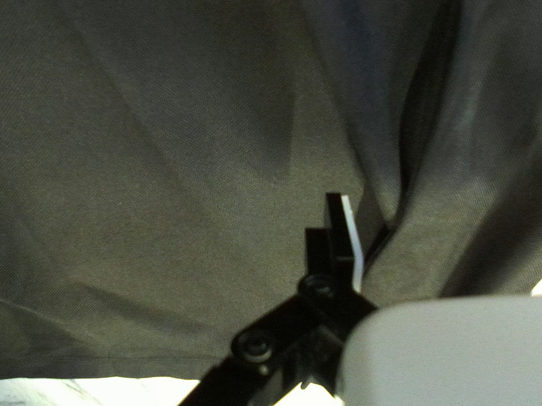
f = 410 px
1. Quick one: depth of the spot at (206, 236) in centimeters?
Depth: 20.1 cm.
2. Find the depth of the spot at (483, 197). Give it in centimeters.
Its depth is about 17.2 cm.
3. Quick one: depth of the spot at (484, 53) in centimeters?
Approximately 13.8 cm.
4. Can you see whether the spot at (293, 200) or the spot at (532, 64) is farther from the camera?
The spot at (293, 200), by depth.
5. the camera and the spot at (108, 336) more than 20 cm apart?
Yep
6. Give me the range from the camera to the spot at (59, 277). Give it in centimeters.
Approximately 22.6 cm.
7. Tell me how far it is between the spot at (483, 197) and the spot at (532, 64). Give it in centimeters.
About 5.7 cm.
